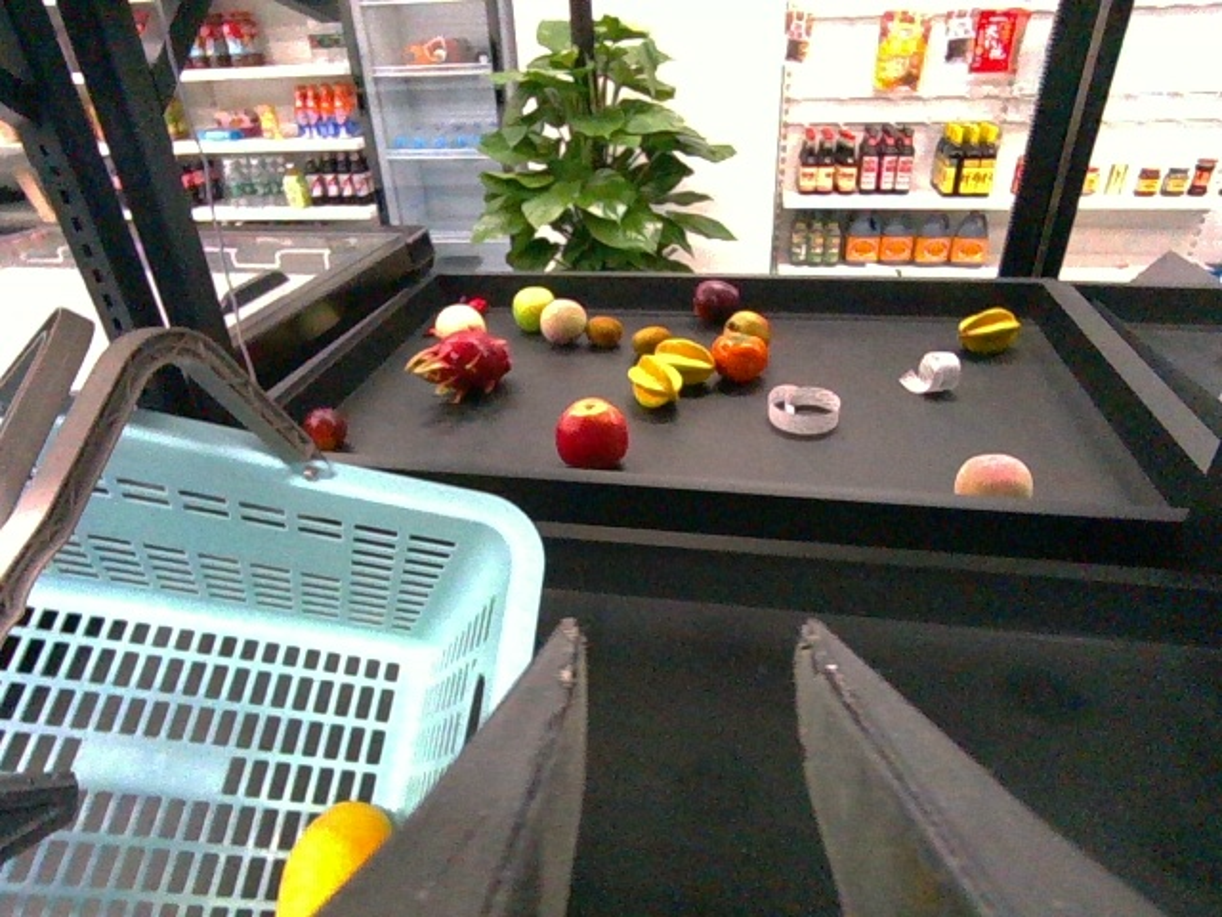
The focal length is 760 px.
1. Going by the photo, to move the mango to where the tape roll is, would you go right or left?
right
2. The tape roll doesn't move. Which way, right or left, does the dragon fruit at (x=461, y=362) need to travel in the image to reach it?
right
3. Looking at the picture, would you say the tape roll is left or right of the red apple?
right
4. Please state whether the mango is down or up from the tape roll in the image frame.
down
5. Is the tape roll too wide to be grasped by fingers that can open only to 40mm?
yep
